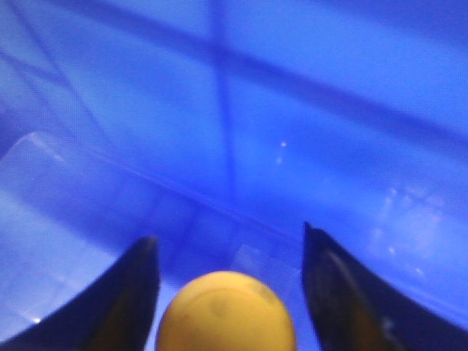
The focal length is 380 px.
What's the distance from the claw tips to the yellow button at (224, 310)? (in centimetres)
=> The fingertips are 1.6 centimetres from the yellow button at (224, 310).
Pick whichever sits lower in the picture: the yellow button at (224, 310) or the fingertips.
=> The yellow button at (224, 310) is lower in the picture.
